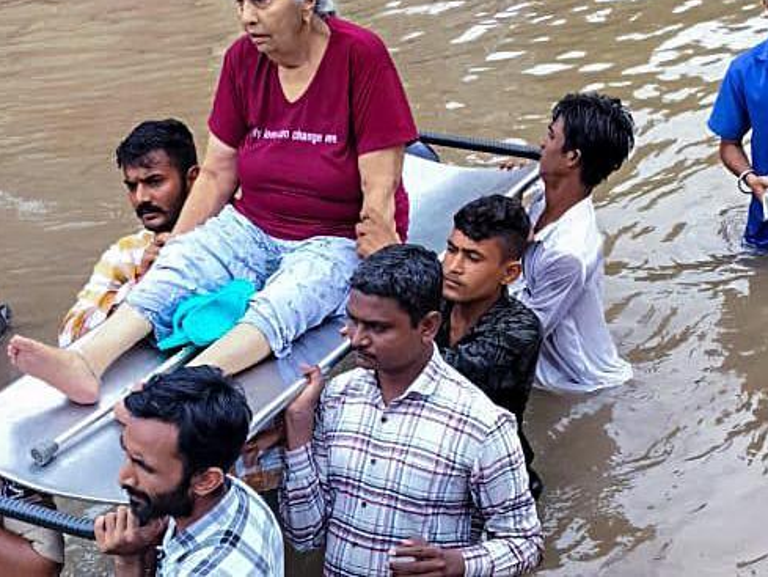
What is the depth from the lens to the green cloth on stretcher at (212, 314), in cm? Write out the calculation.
Edge pixels: (156, 342), (256, 292)
Real size across the line of sight: about 36.4 cm
Apparent size = sqrt((256 - 156)^2 + (342 - 292)^2) = 112 px
Focal length: about 1190 px
Distance from the camera = focal length * real size / apparent size = 1190 * 36.4 / 112 = 386.8 cm
